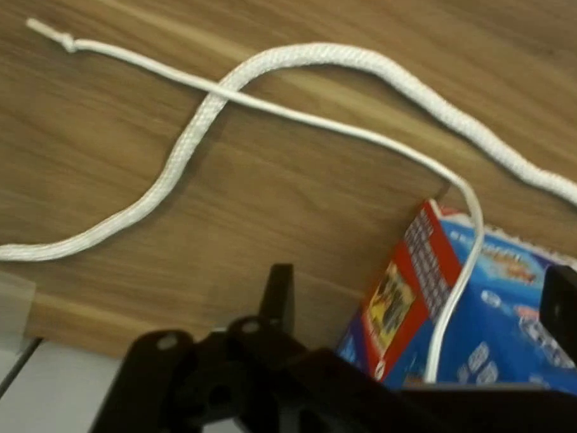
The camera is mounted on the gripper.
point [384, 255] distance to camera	41.5 centimetres
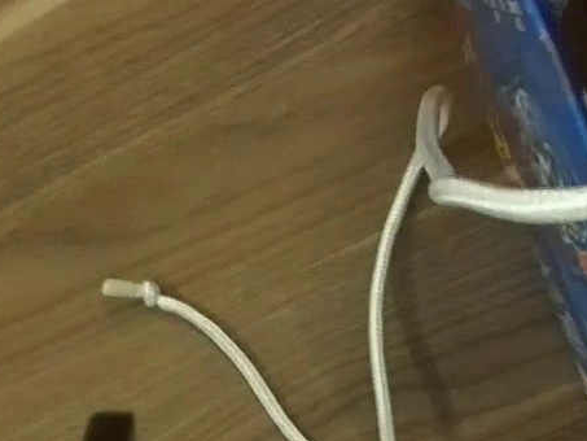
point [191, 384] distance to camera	46.9 centimetres
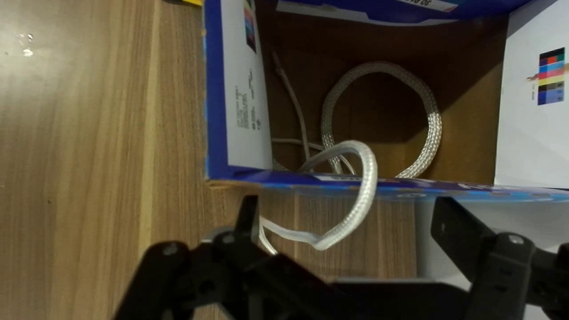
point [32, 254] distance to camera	30.8 centimetres
